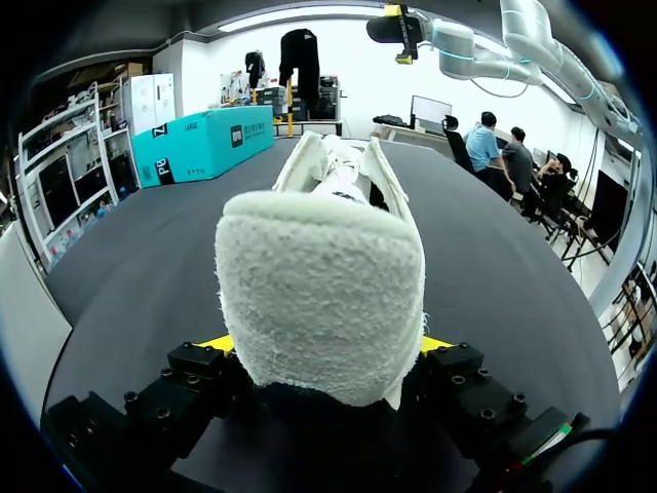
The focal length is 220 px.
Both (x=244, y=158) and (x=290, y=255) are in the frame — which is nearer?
(x=290, y=255)

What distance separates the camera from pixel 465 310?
152mm

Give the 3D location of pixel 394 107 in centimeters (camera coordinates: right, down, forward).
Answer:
(94.9, -201.9, 243.7)

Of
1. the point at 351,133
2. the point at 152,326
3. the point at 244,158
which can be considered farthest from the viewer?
the point at 351,133

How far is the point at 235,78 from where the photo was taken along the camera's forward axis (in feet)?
7.939

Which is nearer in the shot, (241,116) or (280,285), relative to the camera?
(280,285)

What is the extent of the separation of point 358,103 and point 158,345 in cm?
323.2

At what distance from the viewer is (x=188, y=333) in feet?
0.429

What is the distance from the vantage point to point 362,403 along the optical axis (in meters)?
0.061

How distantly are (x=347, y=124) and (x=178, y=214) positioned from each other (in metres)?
3.028

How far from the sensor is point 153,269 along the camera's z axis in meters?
0.182

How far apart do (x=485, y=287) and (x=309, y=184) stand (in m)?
0.191

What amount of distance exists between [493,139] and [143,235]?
272.2cm

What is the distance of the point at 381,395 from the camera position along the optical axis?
6.2 cm

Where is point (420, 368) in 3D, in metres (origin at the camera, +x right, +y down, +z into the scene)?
(0.039, 0.048, 0.075)

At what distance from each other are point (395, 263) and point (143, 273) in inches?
10.01

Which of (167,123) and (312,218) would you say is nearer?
(312,218)

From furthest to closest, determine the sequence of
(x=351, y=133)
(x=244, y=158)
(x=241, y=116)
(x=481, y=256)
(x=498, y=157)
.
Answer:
1. (x=351, y=133)
2. (x=498, y=157)
3. (x=244, y=158)
4. (x=241, y=116)
5. (x=481, y=256)

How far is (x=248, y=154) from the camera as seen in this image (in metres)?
0.547

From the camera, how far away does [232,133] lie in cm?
44.0

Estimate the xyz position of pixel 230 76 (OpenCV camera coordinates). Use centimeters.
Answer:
(-156.0, -283.9, 238.8)

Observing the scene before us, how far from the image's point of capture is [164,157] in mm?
376

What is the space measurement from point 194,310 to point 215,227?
0.437 feet
